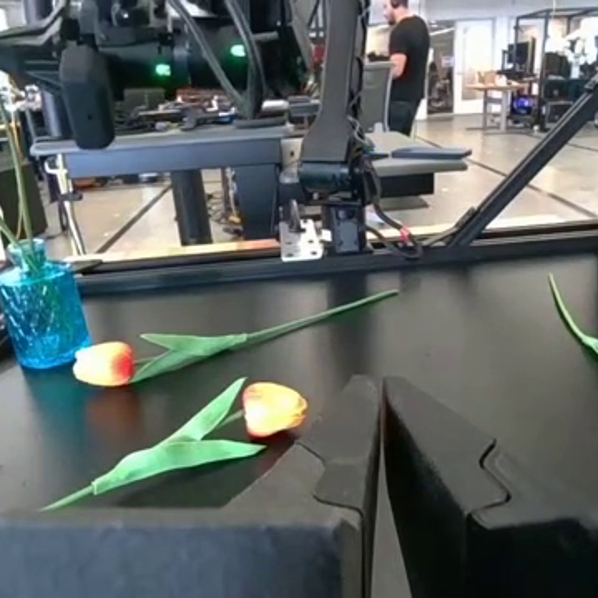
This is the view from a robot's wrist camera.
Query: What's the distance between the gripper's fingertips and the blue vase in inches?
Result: The separation between the fingertips and the blue vase measures 17.1 inches.
